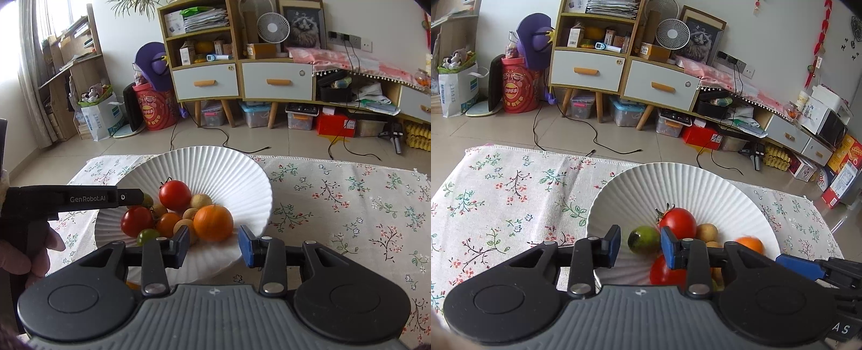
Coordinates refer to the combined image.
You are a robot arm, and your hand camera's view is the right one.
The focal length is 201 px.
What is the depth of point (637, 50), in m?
0.848
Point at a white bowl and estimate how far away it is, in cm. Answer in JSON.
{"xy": [673, 180], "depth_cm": 24.9}
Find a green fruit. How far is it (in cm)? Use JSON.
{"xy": [644, 240], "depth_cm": 16.4}
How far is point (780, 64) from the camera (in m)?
0.996
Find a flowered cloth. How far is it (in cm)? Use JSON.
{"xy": [506, 194], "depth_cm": 20.8}
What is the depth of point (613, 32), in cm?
84.9
